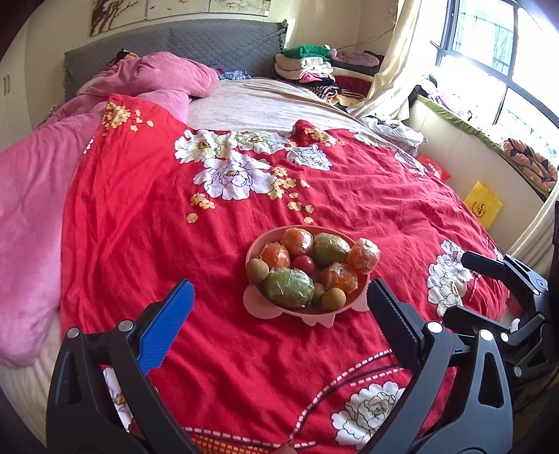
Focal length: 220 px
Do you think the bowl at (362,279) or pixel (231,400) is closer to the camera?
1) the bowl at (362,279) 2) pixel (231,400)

2

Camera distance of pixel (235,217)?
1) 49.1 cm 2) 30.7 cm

2

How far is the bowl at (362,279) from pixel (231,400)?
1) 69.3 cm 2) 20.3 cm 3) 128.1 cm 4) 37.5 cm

2

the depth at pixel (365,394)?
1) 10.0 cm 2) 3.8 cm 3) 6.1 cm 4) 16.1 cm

4

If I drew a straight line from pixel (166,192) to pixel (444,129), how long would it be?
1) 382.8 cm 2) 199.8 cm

2

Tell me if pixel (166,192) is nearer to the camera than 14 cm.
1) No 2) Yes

1

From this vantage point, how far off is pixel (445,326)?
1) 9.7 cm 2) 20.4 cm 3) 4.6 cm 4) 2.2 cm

1

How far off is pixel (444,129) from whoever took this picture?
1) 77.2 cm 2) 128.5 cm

2

